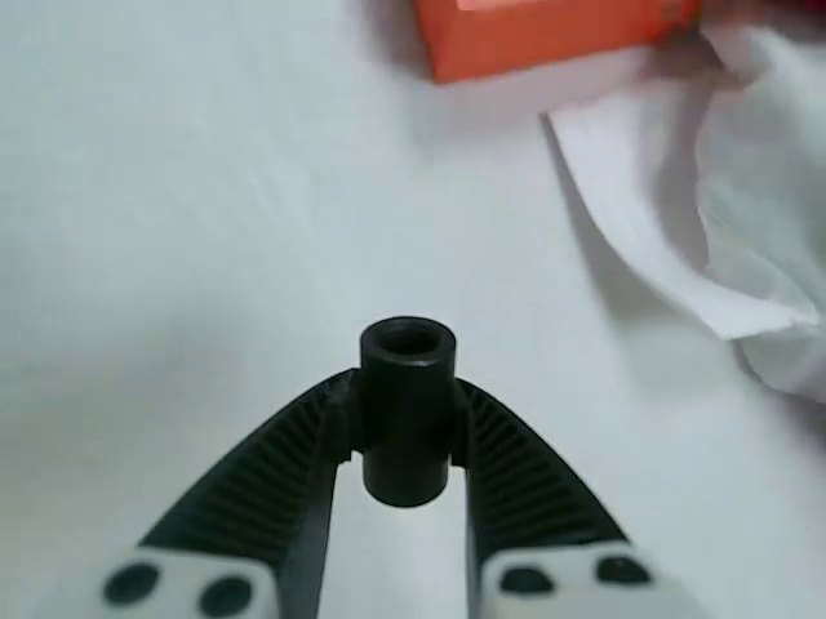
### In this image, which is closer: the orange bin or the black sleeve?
the black sleeve

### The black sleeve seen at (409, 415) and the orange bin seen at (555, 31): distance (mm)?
153 millimeters

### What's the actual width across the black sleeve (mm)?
21 millimeters

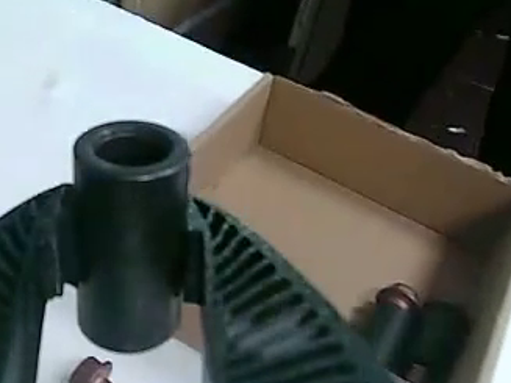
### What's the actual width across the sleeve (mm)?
20 millimeters

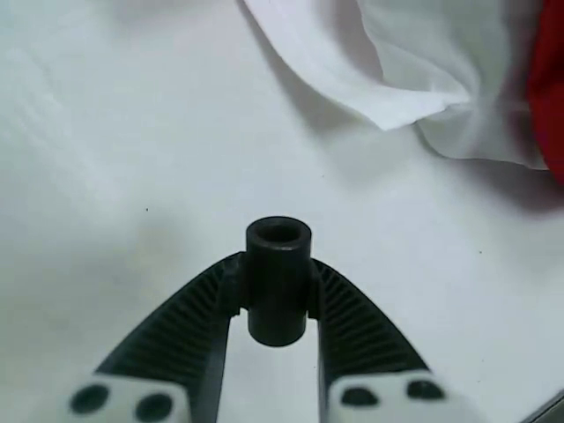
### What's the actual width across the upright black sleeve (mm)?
22 millimeters

